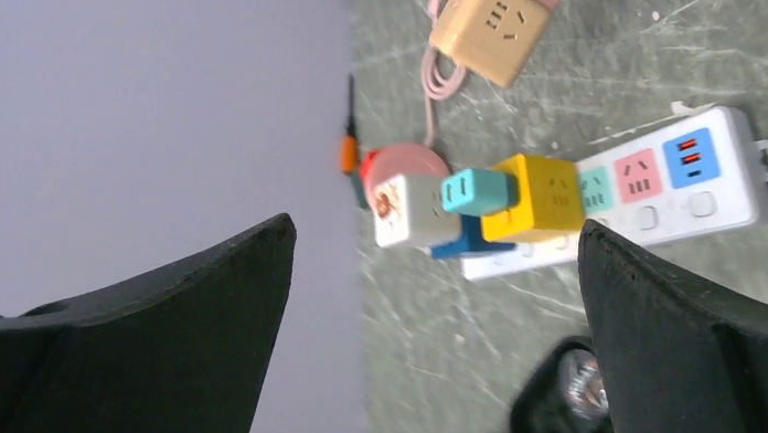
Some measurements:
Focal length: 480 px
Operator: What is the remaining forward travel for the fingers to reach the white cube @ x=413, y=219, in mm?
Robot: 135 millimeters.
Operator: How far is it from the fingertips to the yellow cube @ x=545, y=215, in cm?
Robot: 22.5 centimeters.
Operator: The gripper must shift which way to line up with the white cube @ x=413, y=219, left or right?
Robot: Left.
